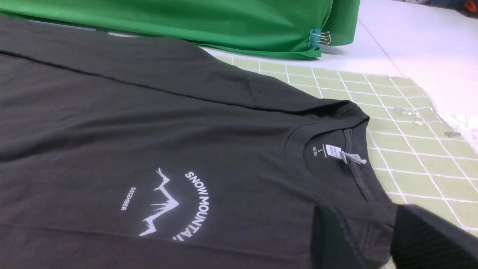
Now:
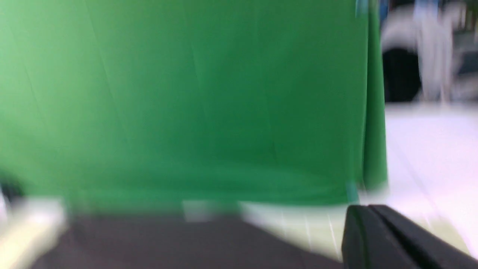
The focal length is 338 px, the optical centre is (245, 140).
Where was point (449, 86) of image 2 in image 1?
out of view
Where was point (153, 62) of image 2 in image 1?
out of view
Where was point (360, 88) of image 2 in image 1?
out of view
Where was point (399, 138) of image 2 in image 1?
[364, 20]
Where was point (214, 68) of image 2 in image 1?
out of view
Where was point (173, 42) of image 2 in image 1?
out of view
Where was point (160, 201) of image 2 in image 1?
[77, 5]
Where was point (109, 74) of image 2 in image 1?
out of view
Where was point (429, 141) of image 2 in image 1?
[394, 27]
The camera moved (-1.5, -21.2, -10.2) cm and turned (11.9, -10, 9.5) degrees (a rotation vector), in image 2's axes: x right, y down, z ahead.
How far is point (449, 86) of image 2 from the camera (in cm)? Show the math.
Match in image 1: out of view, so can't triangulate
Depth by eye ~ 162.7 cm
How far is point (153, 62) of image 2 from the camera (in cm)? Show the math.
Match in image 1: out of view, so can't triangulate
Depth by eye ~ 67.8 cm
